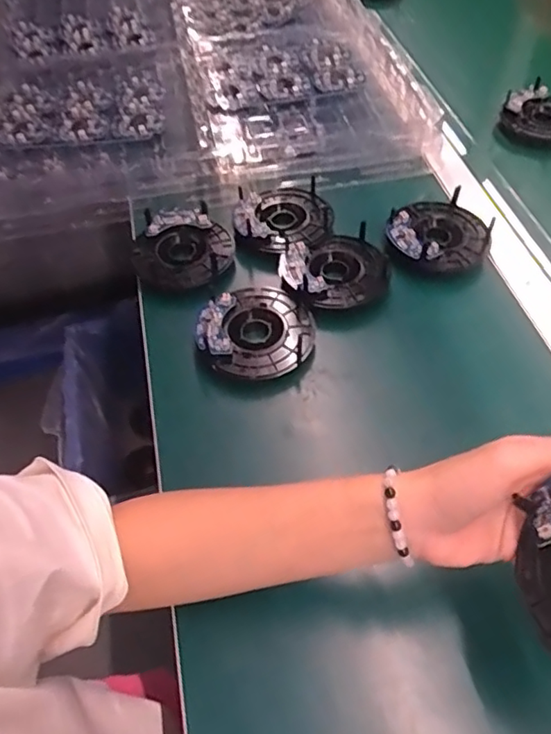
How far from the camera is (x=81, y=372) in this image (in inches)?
40.40

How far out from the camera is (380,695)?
0.335m

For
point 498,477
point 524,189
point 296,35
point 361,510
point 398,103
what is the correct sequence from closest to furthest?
point 498,477, point 361,510, point 398,103, point 296,35, point 524,189

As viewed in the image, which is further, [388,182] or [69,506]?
[388,182]

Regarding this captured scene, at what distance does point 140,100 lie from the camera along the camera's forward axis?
0.680 metres

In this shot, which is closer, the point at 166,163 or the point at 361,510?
the point at 361,510

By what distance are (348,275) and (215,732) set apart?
0.378 metres

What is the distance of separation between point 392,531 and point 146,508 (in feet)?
0.504

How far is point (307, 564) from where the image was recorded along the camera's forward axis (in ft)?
1.027

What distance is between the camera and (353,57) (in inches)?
29.83

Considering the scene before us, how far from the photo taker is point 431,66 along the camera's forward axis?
104.8 cm

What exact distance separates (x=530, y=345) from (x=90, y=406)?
79.2 centimetres

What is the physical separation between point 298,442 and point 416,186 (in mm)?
373

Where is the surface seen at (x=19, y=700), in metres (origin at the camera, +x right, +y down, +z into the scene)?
(-0.117, 0.152, 0.254)

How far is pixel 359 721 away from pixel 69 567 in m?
0.193

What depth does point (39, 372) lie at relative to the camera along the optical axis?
134.0cm

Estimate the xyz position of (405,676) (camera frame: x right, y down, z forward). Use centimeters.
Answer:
(8.0, 19.0, 34.2)

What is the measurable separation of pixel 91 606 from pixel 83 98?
0.625 meters

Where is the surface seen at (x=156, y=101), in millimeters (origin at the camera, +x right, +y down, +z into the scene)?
(-148, -330, 691)

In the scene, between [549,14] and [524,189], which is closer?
[524,189]

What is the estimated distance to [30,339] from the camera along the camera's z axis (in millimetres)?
1311

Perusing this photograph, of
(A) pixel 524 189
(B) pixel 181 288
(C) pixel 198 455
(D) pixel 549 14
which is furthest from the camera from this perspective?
(D) pixel 549 14

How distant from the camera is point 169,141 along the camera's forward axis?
2.174 feet
